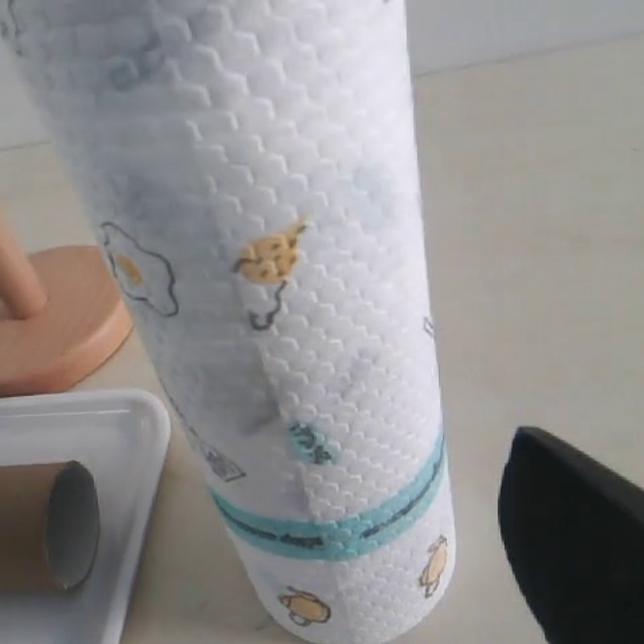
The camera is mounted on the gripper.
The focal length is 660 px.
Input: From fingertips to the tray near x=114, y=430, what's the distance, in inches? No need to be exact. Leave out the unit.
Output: 9
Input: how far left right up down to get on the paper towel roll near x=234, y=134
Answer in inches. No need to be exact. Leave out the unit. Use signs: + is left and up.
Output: +0, +2
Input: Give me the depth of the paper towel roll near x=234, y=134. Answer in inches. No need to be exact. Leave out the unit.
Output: 5
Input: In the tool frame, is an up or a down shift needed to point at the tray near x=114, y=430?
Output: down
